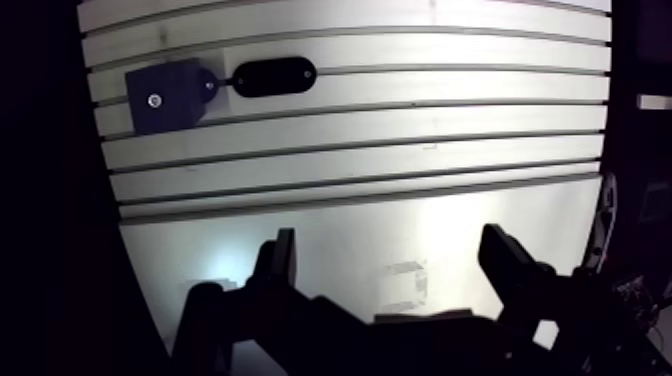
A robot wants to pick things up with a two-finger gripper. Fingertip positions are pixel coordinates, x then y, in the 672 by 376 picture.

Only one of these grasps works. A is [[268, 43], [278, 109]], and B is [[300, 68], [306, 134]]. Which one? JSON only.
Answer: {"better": "A", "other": "finger_hits_object"}

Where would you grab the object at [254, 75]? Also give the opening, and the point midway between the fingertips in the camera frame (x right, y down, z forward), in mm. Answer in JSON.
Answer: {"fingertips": [[271, 48], [277, 104]], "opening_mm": 71, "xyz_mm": [-58, -143, 459]}

